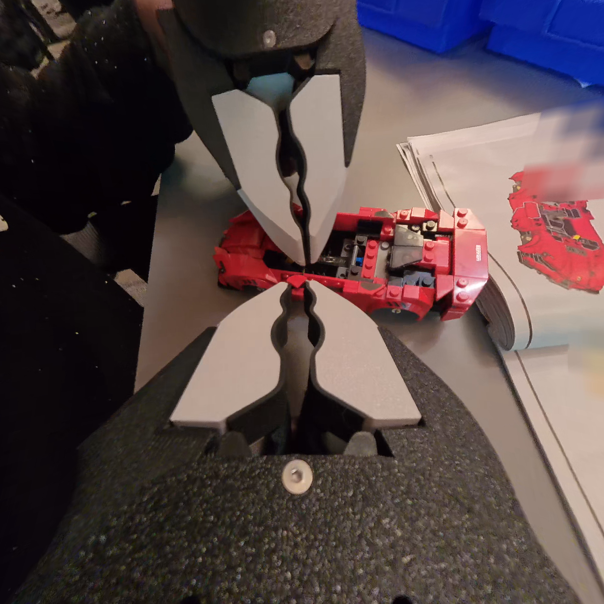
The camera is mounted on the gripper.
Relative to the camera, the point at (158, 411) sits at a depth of 2.6 in.
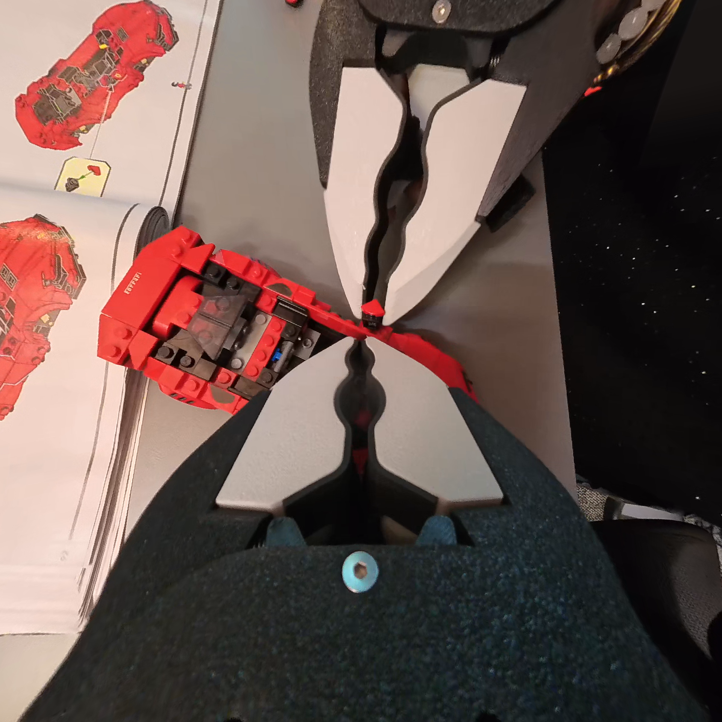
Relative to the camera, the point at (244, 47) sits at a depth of 7.5 in.
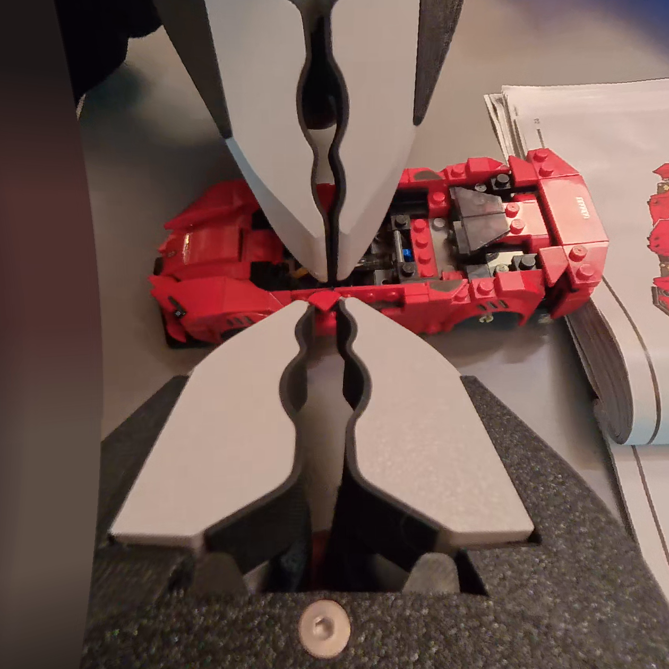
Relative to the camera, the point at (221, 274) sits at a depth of 6.3 in.
